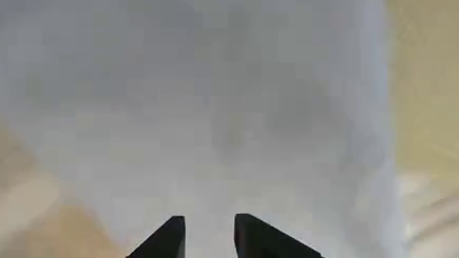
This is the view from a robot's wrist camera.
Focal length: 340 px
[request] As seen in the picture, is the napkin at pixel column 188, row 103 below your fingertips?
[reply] No
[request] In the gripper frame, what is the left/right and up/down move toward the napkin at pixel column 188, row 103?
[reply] Left: 0.7 centimetres / up: 3.4 centimetres
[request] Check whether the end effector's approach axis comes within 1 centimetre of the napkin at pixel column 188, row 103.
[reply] No
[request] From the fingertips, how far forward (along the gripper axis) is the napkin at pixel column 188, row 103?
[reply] 4.1 centimetres
